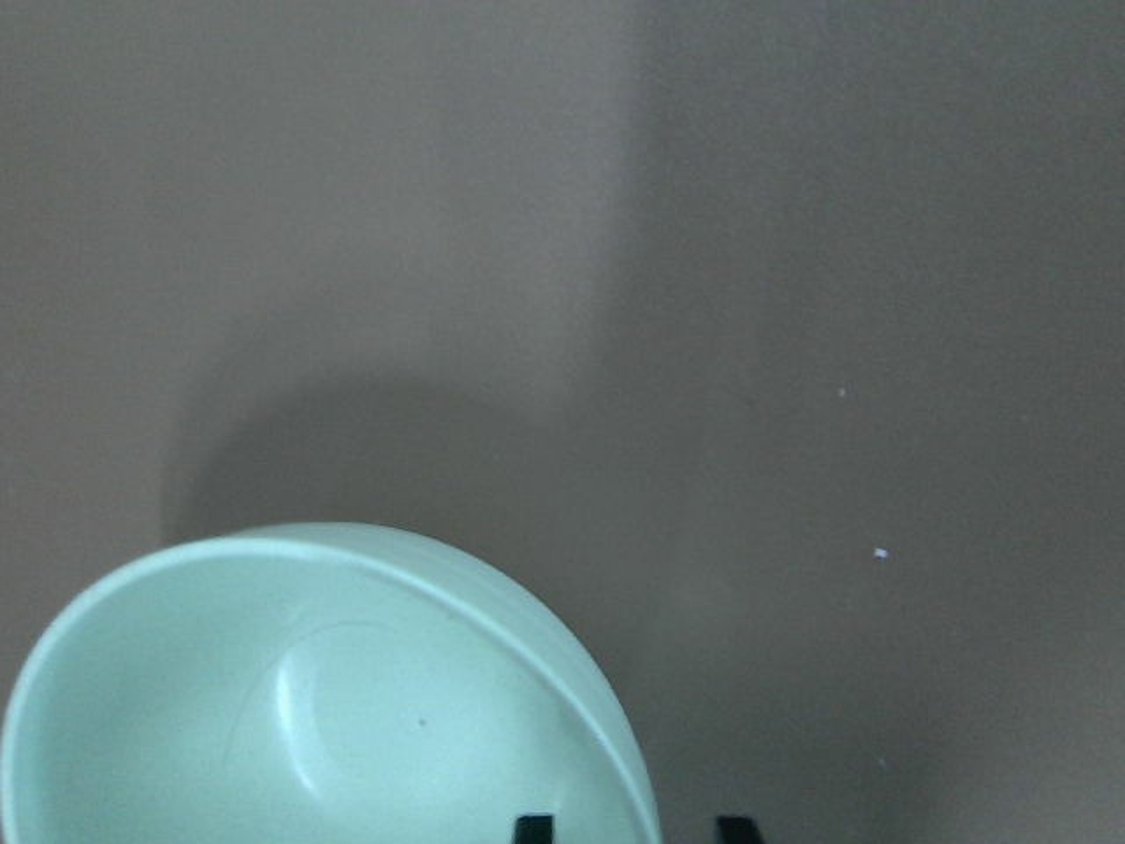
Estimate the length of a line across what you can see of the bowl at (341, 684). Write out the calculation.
True size ~ 12.4 cm
Edge pixels: (16, 683), (607, 683)
Apparent size = 607 - 16 = 591 px
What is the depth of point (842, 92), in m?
0.16
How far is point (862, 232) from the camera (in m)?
0.16
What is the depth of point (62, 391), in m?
0.21
